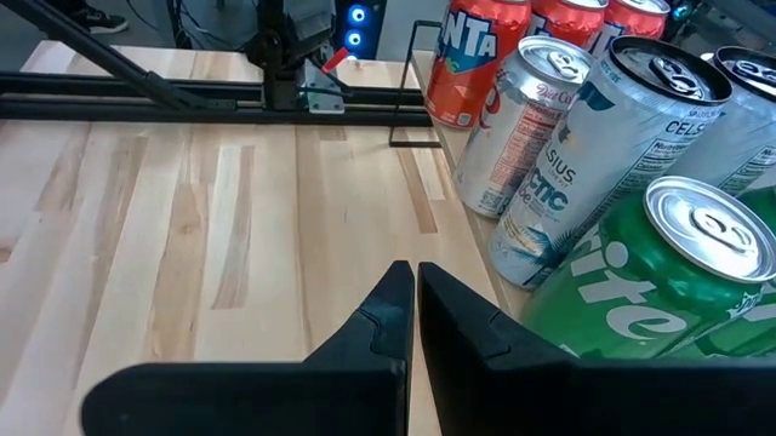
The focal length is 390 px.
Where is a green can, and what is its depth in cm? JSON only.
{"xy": [663, 273], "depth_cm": 15.2}
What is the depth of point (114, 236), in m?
0.41
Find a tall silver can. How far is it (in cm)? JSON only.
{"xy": [652, 95], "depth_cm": 15.9}
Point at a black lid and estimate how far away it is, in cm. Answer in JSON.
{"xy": [672, 72], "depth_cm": 17.0}
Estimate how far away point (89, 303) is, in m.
0.36
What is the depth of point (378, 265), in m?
0.44
